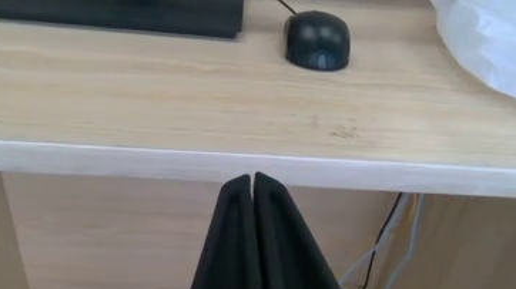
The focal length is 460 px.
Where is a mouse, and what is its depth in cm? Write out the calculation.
Location: (315, 29)
Endpoints: (285, 41), (349, 41)
Size in pixels = 349 - 285 = 64 px
Real size: about 4.9 cm
Depth = focal length * real size / size in pixels = 460 * 4.9 / 64 = 35.2 cm
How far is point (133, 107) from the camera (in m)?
0.280
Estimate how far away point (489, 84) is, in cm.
33.0
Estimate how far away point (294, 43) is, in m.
0.357
